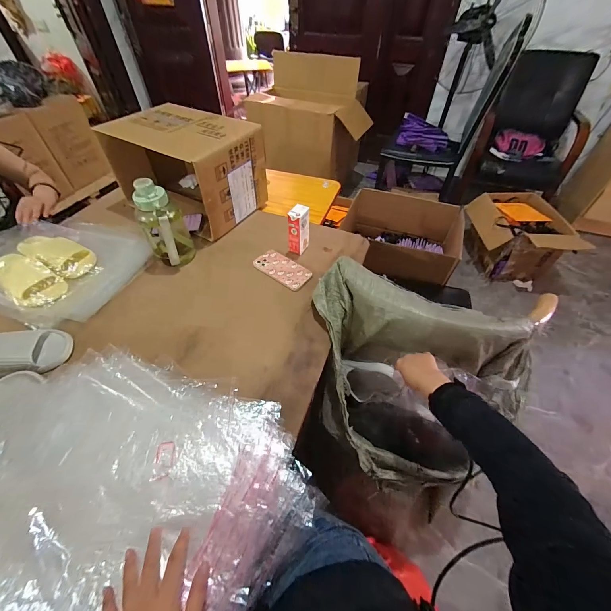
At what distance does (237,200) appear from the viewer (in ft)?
2.694

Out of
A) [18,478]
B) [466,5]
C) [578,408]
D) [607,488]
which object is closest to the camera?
[18,478]

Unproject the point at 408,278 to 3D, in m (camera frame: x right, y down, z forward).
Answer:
(0.404, -0.107, 1.076)

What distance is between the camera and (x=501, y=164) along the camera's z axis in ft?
5.335

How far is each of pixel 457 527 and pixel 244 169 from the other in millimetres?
1288

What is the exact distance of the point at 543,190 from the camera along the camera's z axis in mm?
1640

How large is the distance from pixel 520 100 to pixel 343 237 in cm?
177.1

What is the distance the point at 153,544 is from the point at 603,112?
2601mm

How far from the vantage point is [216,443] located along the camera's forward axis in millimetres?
430

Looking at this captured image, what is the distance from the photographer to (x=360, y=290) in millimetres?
633

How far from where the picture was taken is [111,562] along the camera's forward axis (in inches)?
13.59

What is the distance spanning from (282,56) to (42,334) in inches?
83.54

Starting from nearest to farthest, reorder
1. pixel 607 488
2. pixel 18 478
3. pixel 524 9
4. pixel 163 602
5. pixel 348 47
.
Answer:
pixel 163 602
pixel 18 478
pixel 607 488
pixel 524 9
pixel 348 47

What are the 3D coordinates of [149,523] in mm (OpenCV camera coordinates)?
(-212, 297, 373)

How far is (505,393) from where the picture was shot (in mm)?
637

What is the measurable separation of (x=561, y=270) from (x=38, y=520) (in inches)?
85.26

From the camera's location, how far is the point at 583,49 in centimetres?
140.2

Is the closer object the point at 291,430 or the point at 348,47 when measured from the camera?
the point at 291,430

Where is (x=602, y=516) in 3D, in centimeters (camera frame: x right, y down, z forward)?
(95.2, 67.6, 87.6)

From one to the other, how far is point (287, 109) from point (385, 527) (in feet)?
6.452

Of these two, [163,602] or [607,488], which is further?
[607,488]

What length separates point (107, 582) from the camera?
0.333 m

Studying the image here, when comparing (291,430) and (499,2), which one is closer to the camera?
(291,430)
